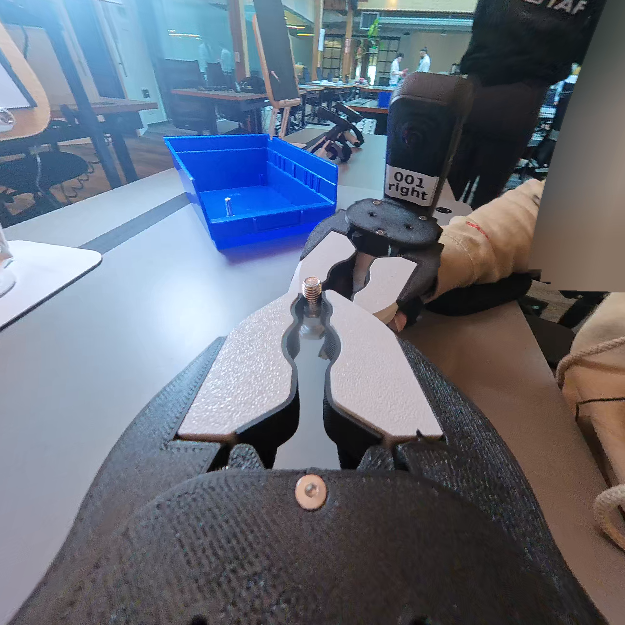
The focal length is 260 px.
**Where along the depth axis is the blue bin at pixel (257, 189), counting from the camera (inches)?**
Approx. 24 in.

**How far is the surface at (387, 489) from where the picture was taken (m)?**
Approx. 0.05 m.

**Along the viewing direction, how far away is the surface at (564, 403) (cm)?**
Approx. 23 cm.

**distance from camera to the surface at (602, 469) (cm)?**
Approx. 20 cm.

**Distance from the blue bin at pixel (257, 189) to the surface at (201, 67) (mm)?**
Approx. 5820 mm.

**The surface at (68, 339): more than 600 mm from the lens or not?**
No.

